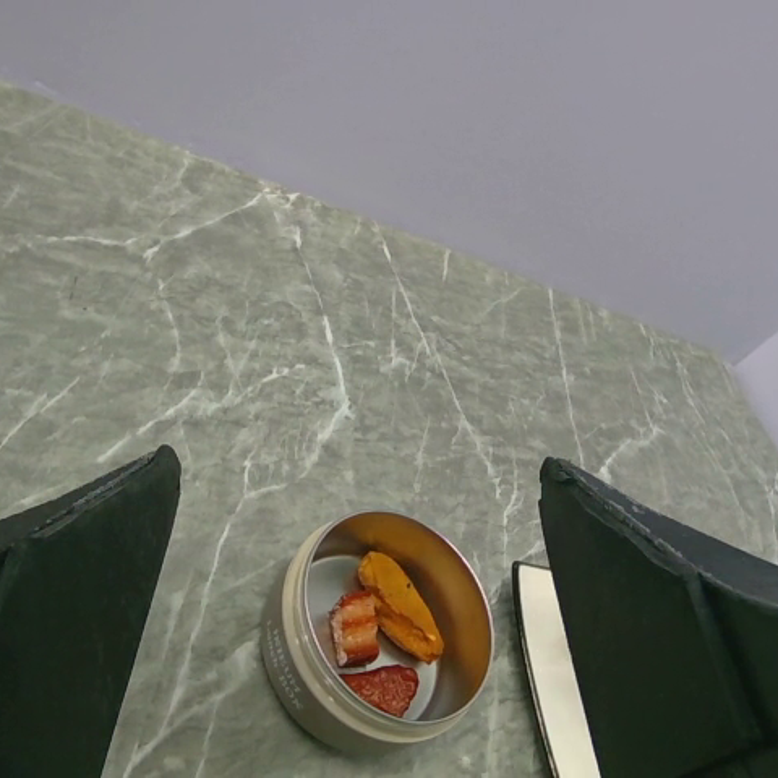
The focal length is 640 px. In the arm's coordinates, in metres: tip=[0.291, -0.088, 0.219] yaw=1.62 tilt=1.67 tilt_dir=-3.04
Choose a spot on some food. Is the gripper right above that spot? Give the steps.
Food: at (407, 623)
Where the gripper would land: (137, 728)
Error right in the picture ≈ 0.123 m
Error up in the picture ≈ 0.070 m
Picture right, in the arm's axes = (cos(yaw), sin(yaw)) = (cos(1.62), sin(1.62)) = (-0.049, 0.999)
Picture up, in the arm's axes = (-sin(yaw), cos(yaw)) = (-0.999, -0.049)
Move = error right × picture right + error up × picture up = 0.123 × (-0.049, 0.999) + 0.070 × (-0.999, -0.049) = (-0.076, 0.119) m
Goal = tip + move = (0.291, -0.088) + (-0.076, 0.119) = (0.215, 0.031) m
Distance to move = √((-0.076)² + 0.119²) = 0.141 m
Lined up (within 0.02 m)? 0.141 ≥ 0.02, so no
